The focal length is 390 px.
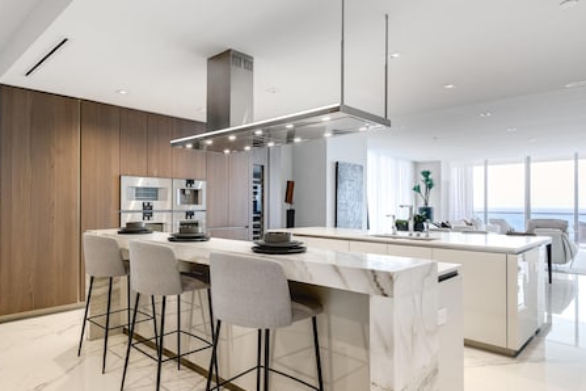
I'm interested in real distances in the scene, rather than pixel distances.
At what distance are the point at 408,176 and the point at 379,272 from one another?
12.8 metres

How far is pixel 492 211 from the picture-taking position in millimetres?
13611

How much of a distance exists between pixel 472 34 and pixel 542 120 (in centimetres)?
466

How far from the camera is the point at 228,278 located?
1.79m

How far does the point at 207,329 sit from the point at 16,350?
1730mm

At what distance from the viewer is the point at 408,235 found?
384 cm

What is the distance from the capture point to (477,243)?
133 inches

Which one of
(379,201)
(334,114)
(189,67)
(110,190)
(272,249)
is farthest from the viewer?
(379,201)

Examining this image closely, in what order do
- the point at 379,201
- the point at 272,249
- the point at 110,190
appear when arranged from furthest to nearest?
the point at 379,201
the point at 110,190
the point at 272,249

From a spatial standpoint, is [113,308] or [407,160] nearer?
[113,308]

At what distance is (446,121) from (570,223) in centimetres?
809

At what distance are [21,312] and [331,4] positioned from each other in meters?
4.04

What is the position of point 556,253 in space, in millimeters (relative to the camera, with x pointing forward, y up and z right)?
(6917, -966, 4318)

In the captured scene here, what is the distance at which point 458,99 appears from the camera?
4.76 m

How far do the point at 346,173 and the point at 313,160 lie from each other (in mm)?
713

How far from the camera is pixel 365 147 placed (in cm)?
819

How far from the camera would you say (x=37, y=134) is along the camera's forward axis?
388 centimetres

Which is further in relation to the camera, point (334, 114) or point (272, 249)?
point (334, 114)

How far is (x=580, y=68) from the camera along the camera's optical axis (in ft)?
12.1

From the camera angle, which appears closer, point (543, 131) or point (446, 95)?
point (446, 95)

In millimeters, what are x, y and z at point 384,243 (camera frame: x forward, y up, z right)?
(3683, -441, 828)

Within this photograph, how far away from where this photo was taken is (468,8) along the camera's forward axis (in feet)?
8.31

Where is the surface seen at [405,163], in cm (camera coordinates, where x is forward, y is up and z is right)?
(1354, 108, 373)
